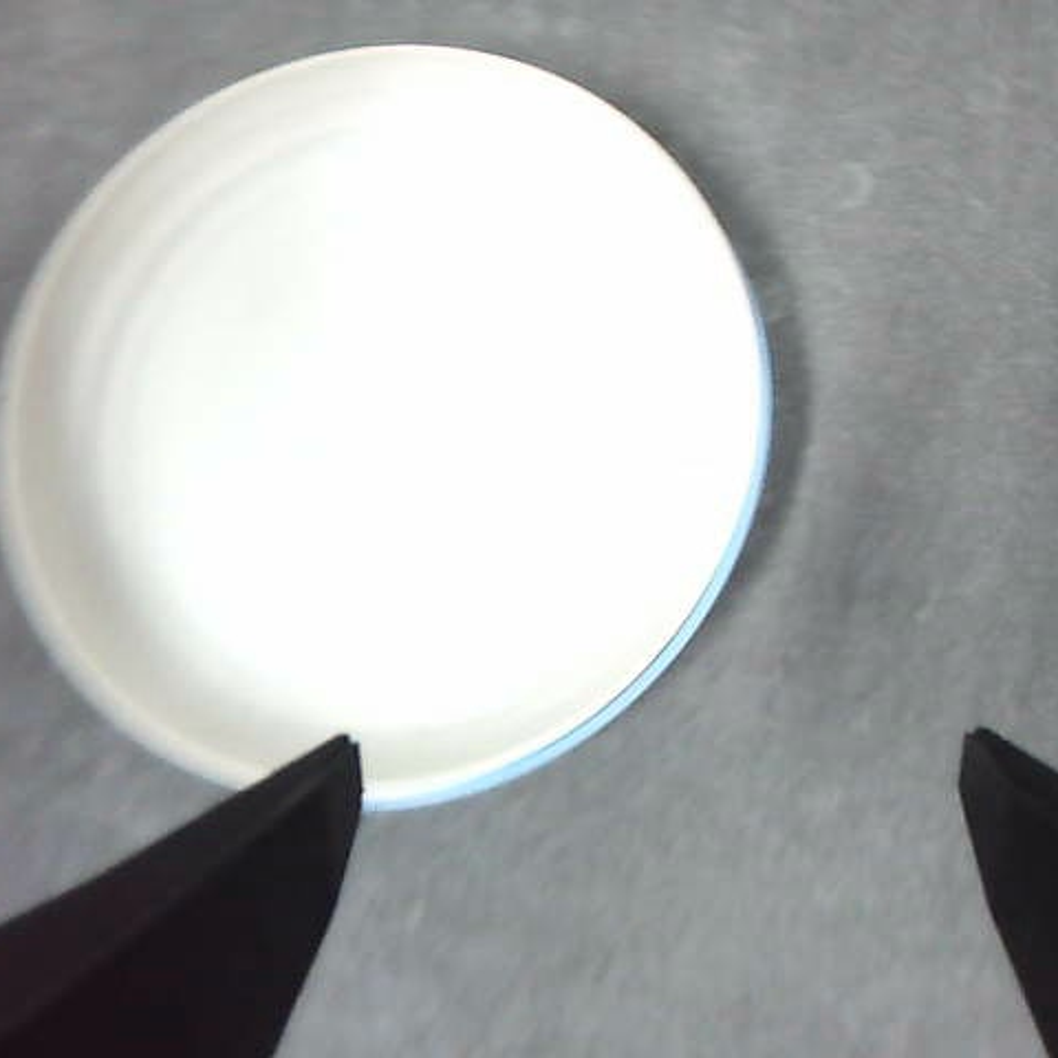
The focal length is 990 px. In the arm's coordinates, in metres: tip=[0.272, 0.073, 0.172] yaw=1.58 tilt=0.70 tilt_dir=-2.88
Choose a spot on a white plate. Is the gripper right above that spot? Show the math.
White plate: pixel (382, 428)
Spot straight below the gripper: (774, 801)
Error right in the image ≈ -0.110 m
Error up in the image ≈ 0.104 m
Image right, in the arm's axes = (cos(yaw), sin(yaw)) = (cos(1.58), sin(1.58)) = (-0.009, 1.000)
Image up, in the arm's axes = (-sin(yaw), cos(yaw)) = (-1.000, -0.009)
Move = error right * image right + error up * image up = -0.110 * (-0.009, 1.000) + 0.104 * (-1.000, -0.009) = (-0.103, -0.111) m
Target = tip + move = (0.272, 0.073) + (-0.103, -0.111) = (0.169, -0.038) m
Length of the move = sqrt((-0.103)^2 + (-0.111)^2) = 0.151 m
Lined up (within 0.02 m)? 0.151 >= 0.02, so no
